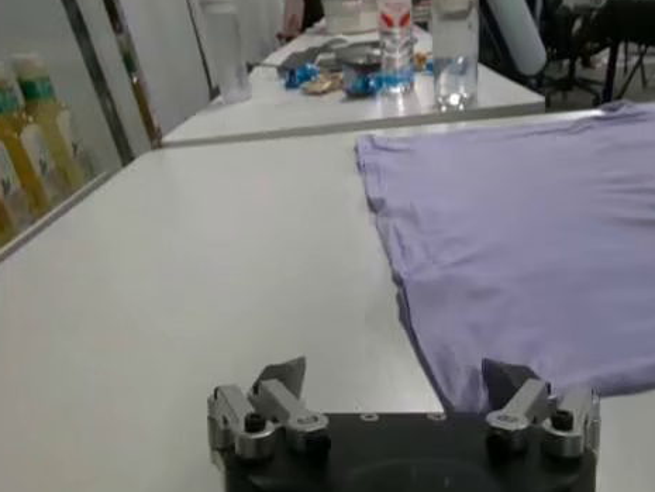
If you measured from the camera, how much farther would the spot at (643, 154) be than the spot at (404, 268)? Answer: I'd say 12.1 cm.
What is the direct line distance between the spot at (643, 154) and the spot at (583, 148)? Answer: I'd say 5.6 cm.
Is the spot at (237, 341) in front of the spot at (583, 148), as seen from the camera? Answer yes or no. Answer: yes
